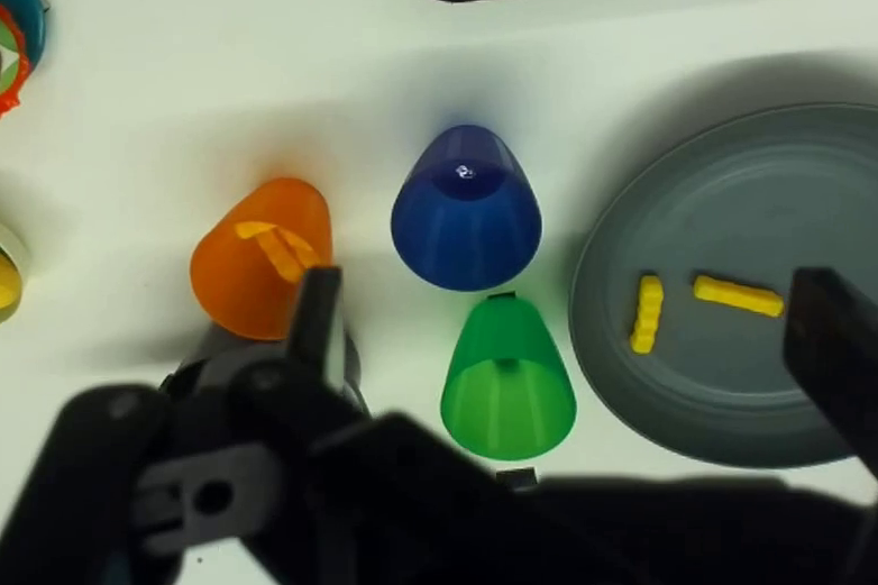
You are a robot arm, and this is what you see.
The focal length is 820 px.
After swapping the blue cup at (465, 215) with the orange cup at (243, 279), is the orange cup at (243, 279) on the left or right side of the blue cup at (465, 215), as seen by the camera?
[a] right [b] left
[a] right
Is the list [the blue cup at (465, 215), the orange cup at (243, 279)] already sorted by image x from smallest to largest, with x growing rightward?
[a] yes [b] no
[b] no
